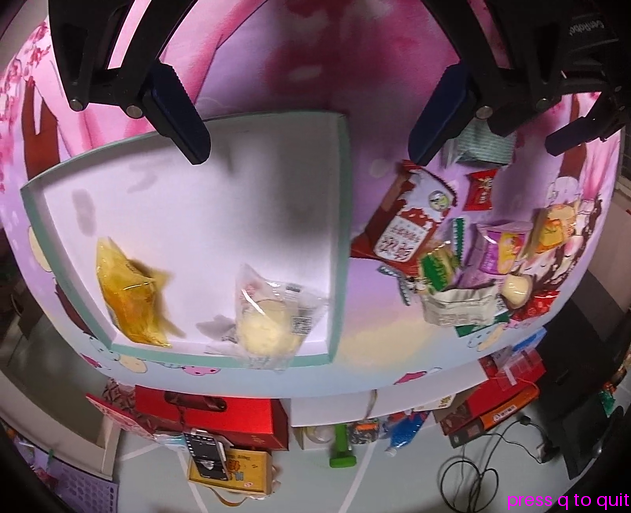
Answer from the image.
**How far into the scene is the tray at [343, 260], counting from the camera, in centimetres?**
16.8cm

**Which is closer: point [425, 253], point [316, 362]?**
point [425, 253]

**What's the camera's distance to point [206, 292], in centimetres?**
20.1cm

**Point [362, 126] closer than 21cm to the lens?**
yes

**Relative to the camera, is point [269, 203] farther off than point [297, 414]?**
no

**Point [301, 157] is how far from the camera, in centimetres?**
15.1cm

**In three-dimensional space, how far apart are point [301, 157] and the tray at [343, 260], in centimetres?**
7.6cm

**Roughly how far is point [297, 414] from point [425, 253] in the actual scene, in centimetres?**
36.2cm

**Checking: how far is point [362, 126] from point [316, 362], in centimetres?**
22.4cm

